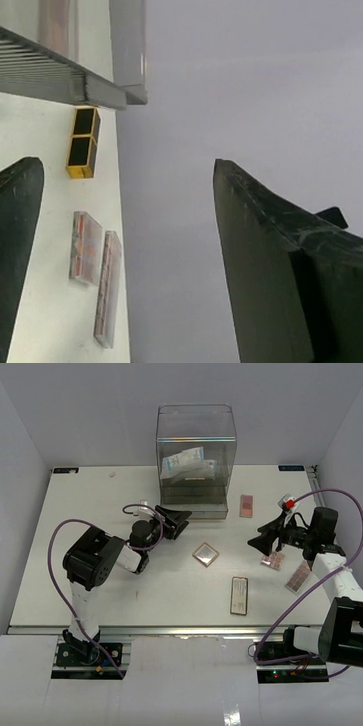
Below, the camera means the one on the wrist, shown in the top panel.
The side-to-side move that centers the gripper on the small gold-framed black case seen at 85,142 is 2.1 inches to the left.
To be level with the small gold-framed black case seen at 85,142, the gripper must still advance 6.9 inches.
